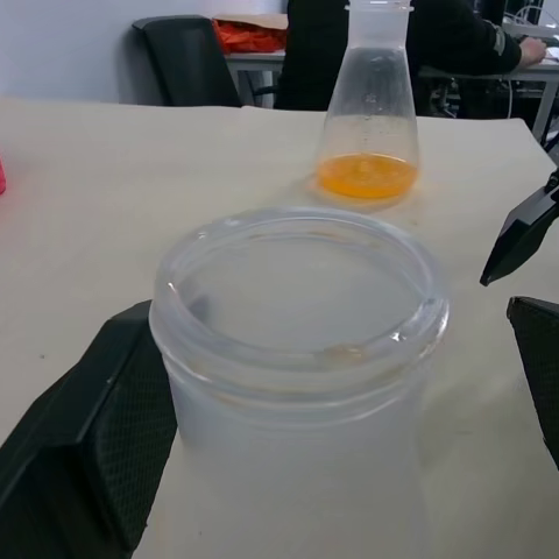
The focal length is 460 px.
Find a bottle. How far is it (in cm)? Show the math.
Location: (368, 151)
Endpoints: (331, 100), (412, 100)
Size in the image = 412 - 331 = 81 px
Physical size: about 7.4 cm
Distance = focal length * physical size / size in the image = 460 * 7.4 / 81 = 42.0 cm
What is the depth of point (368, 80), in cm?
38.9
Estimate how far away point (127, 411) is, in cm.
6.6
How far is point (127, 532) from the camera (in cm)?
6.5
